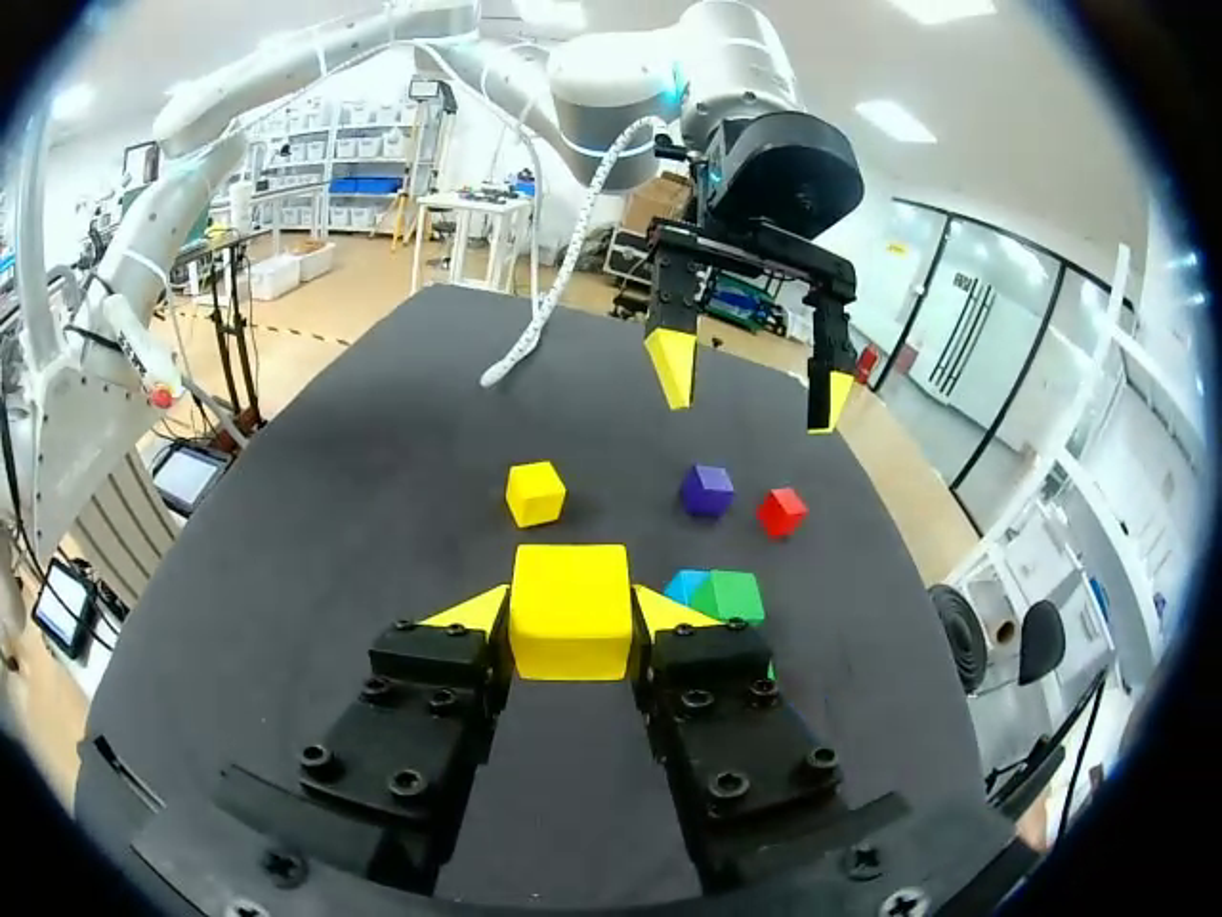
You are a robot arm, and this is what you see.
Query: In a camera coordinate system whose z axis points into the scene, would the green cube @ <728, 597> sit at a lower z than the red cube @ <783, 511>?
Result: yes
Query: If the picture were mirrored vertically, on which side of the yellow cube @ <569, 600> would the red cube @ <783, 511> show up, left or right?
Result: right
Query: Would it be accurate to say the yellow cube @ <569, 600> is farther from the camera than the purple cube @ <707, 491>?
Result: no
